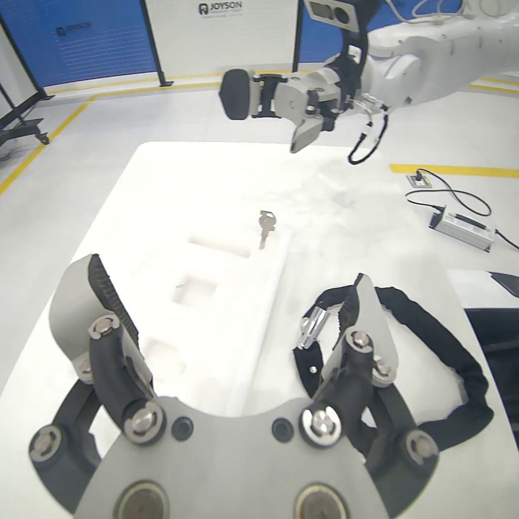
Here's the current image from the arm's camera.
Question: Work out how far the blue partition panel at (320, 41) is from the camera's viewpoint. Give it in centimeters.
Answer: 223.4 cm

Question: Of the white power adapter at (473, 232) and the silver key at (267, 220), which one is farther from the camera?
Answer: The white power adapter

